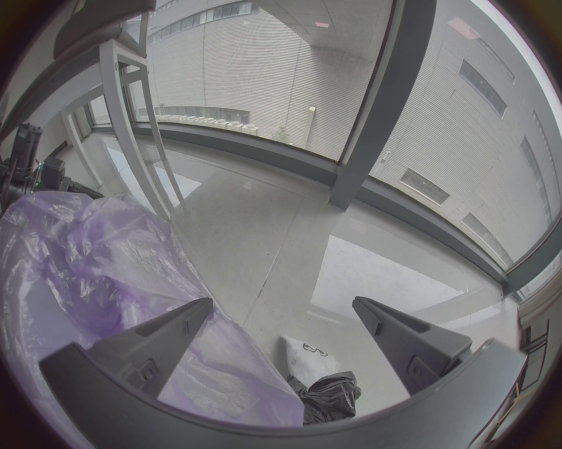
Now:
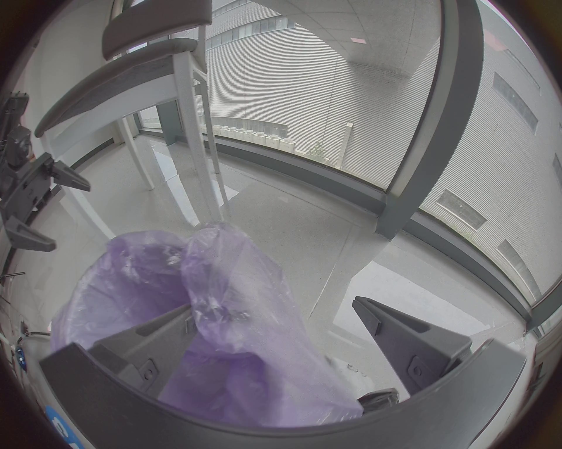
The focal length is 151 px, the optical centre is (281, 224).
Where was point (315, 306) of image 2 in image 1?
[263, 285]
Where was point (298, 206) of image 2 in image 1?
[246, 184]
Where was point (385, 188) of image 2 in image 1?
[336, 159]
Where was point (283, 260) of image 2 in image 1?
[228, 240]
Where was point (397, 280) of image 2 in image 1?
[355, 251]
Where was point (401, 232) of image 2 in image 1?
[355, 202]
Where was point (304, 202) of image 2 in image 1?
[252, 179]
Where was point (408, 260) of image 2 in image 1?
[366, 229]
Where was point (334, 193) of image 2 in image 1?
[284, 168]
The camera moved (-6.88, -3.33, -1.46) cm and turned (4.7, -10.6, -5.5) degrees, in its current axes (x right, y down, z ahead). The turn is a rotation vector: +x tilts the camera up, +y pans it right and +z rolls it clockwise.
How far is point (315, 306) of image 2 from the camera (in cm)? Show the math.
Same point in image 1: (263, 285)
Lens distortion: too large to triangulate
Depth by eye: about 30.2 cm
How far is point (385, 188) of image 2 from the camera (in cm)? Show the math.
Same point in image 1: (336, 159)
Lens distortion: too large to triangulate
Depth by eye: about 47.6 cm
